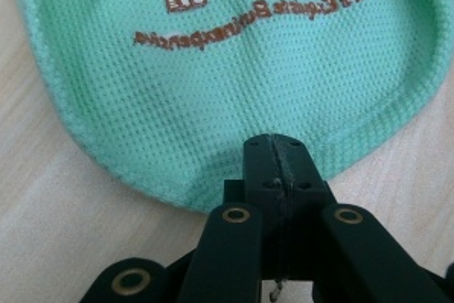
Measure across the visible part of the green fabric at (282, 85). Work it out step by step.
Actual size: about 13.6 cm
Endpoints: (47, 85), (439, 85)
Size in the image = 439 - 47 = 392 px
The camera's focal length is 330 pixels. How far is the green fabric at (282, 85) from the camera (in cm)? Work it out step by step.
Depth = focal length * actual size / size in the image = 330 * 13.6 / 392 = 11.4 cm
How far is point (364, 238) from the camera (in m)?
0.062
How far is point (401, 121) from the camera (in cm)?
12.3
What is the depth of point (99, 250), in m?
0.103
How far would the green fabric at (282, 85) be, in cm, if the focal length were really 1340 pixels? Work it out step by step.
Depth = focal length * actual size / size in the image = 1340 * 13.6 / 392 = 46.5 cm
